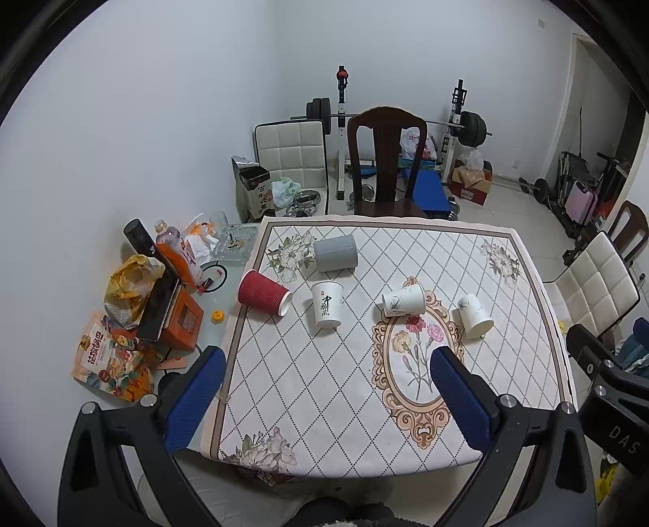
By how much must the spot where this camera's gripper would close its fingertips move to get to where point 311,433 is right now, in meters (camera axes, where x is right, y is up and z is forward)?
(-0.028, -0.272, 0.282)

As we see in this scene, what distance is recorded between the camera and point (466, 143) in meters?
1.693

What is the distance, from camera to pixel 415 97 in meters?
1.709

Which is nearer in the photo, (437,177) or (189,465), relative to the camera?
(189,465)

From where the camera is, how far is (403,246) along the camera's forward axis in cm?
69.4

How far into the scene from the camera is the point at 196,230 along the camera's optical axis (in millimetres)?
699

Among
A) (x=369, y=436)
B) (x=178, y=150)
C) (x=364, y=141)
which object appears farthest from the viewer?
(x=364, y=141)

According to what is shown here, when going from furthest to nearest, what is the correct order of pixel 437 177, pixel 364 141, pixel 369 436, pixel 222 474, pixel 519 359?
pixel 364 141
pixel 437 177
pixel 222 474
pixel 519 359
pixel 369 436

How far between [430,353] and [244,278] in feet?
1.472

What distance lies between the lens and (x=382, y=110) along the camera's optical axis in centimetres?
101.0

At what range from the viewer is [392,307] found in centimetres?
52.5

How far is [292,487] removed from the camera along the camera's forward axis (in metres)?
0.541

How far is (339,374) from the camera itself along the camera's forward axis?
48.7 centimetres

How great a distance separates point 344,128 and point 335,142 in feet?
0.964

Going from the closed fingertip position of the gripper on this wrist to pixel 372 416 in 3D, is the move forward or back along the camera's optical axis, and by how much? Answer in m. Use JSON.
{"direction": "forward", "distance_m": 0.296}

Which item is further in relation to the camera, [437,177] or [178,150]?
[437,177]

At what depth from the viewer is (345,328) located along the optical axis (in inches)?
21.72

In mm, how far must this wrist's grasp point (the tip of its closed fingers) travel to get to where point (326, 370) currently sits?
399

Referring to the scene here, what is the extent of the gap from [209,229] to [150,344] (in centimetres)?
40.2

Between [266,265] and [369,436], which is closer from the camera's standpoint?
[369,436]

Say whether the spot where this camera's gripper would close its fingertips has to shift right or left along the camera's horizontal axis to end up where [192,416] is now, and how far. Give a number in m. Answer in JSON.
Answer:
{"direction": "left", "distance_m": 0.052}

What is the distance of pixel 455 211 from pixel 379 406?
1.837 m

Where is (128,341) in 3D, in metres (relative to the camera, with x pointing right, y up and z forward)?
(-0.463, -0.157, 0.433)

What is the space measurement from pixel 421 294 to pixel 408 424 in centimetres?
27.8

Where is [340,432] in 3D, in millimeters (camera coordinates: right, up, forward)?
(27, -302, 410)

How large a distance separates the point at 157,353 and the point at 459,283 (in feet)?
2.637

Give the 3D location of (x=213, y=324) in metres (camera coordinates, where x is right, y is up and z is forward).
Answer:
(-0.285, -0.126, 0.577)
